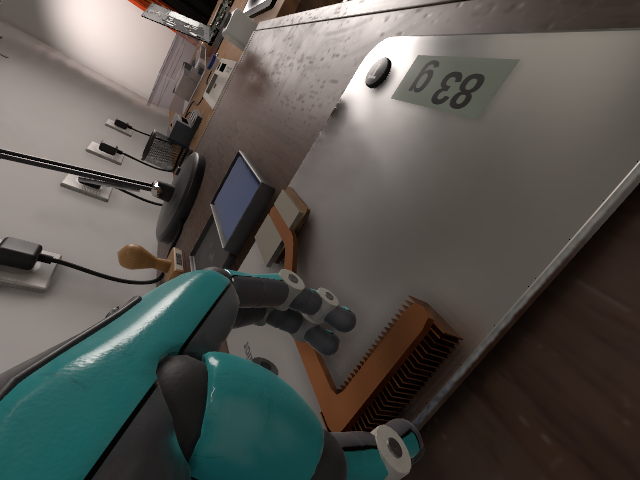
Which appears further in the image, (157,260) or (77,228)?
(77,228)

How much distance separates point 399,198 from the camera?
5.59 inches

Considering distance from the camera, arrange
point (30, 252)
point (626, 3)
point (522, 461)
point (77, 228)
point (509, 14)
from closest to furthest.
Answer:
point (522, 461) → point (626, 3) → point (509, 14) → point (30, 252) → point (77, 228)

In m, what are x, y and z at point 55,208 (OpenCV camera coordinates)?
(-0.461, -0.055, 0.570)

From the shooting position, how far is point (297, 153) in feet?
0.92

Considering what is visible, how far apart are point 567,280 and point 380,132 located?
106 mm

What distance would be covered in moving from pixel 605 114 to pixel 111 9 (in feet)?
7.84

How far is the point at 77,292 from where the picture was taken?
440 millimetres

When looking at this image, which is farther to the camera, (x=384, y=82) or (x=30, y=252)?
(x=30, y=252)

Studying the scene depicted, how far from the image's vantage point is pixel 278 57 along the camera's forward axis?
0.42 m

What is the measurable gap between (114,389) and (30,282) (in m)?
0.48

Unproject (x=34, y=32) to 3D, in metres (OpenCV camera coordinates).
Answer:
(-1.480, -1.076, 1.695)

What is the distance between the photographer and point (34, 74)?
116.5 cm

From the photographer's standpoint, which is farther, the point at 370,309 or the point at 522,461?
the point at 370,309

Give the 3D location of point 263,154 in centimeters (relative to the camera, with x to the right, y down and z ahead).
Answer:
(-6.0, -9.0, 34.5)

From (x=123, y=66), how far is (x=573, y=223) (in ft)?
7.86

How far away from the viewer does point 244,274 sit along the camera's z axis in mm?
98

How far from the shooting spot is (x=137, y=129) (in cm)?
130.1

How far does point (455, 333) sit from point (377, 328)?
0.03 metres

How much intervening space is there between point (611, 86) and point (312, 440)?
12.0cm

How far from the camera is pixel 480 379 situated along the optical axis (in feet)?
0.36

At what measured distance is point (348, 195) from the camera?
0.17 metres

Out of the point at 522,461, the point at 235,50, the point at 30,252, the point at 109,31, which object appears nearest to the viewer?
the point at 522,461
